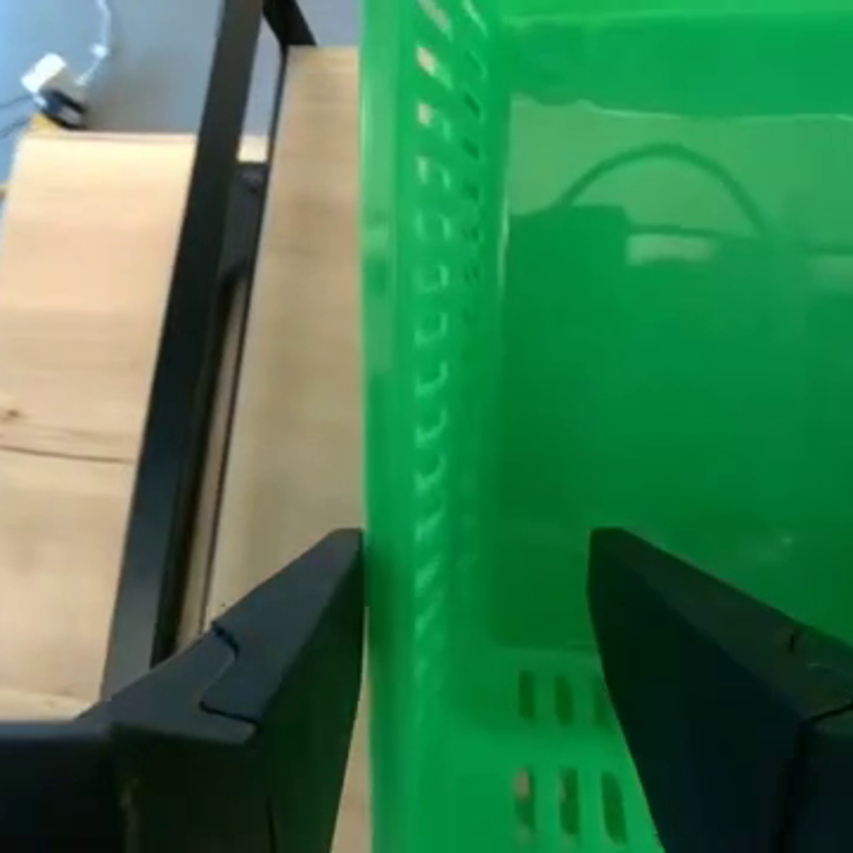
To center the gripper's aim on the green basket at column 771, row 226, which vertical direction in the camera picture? Go up to aim at the green basket at column 771, row 226.
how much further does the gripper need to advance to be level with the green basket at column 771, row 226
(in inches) 2.8 in forward.
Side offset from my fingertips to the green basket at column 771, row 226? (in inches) Something like 2.5 in to the right.
